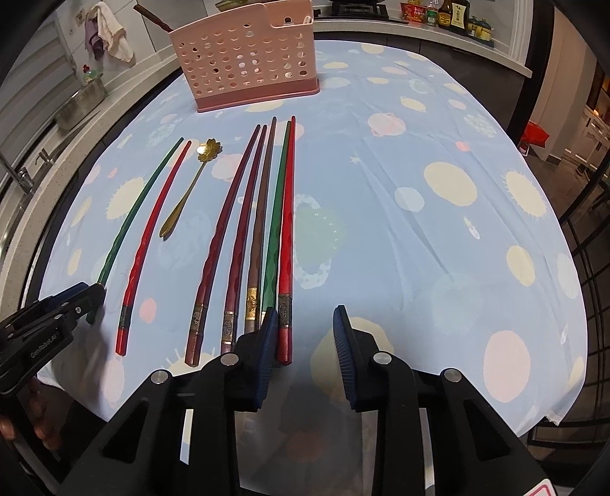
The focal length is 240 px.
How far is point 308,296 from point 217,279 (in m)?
0.062

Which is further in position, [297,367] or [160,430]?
[297,367]

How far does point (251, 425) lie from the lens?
104mm

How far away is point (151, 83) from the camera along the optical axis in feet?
1.354

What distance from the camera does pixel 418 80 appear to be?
0.284 meters

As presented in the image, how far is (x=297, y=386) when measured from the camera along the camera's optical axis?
114 millimetres

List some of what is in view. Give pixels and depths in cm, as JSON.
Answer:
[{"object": "red chopstick", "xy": [287, 237], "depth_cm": 15.9}]

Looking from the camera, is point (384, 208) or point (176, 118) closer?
point (384, 208)

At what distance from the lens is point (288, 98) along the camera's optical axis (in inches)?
10.33

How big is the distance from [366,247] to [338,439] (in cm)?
11.7

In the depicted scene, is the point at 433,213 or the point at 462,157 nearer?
the point at 433,213

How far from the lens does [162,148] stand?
0.245 m

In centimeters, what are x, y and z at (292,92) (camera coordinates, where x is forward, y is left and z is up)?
(26.3, 1.9, 22.2)

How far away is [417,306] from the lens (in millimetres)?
127

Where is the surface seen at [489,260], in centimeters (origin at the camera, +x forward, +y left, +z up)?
(13.4, -13.3, -0.3)

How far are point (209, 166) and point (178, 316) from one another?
5.80 inches

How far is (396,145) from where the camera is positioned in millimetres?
196

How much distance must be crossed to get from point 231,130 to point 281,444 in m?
0.294
